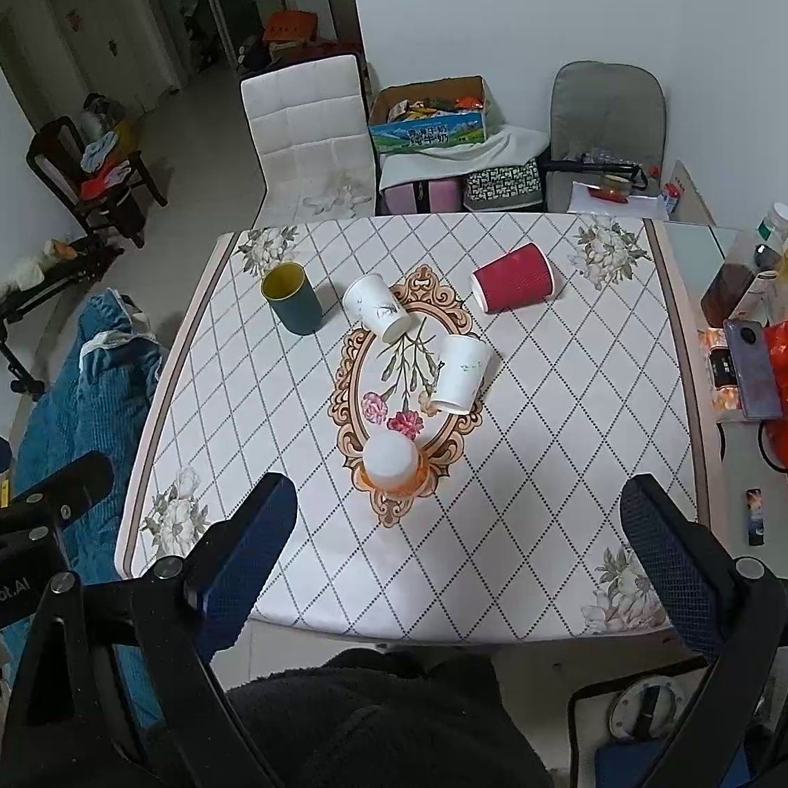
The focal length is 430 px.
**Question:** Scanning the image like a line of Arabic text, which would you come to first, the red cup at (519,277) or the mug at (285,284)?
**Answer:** The red cup

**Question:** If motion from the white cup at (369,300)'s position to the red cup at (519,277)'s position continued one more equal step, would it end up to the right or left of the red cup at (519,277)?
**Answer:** Right

